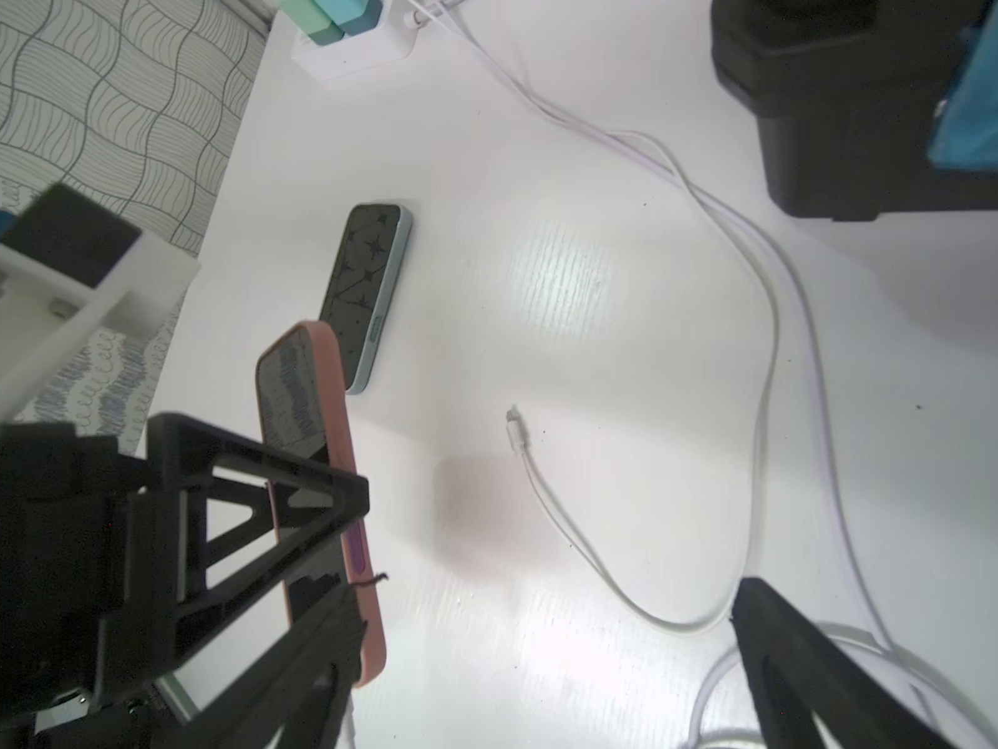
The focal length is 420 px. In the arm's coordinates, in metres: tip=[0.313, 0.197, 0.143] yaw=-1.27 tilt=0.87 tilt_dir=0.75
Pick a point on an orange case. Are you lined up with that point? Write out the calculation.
Orange case: at (324, 344)
Going straight down, the gripper lands at: (667, 556)
Gap right in the picture: about -0.127 m
Gap up in the picture: about 0.087 m
Picture right, in the arm's axes = (cos(yaw), sin(yaw)) = (cos(-1.27), sin(-1.27)) = (0.296, -0.955)
Picture up, in the arm's axes = (-sin(yaw), cos(yaw)) = (0.955, 0.296)
Move = gap right * picture right + gap up * picture up = -0.127 * (0.296, -0.955) + 0.087 * (0.955, 0.296) = (0.045, 0.147) m
Goal = tip + move = (0.313, 0.197) + (0.045, 0.147) = (0.358, 0.344) m
Length of the move = sqrt(0.045^2 + 0.147^2) = 0.154 m
Lined up (within 0.02 m)? 0.154 >= 0.02, so no
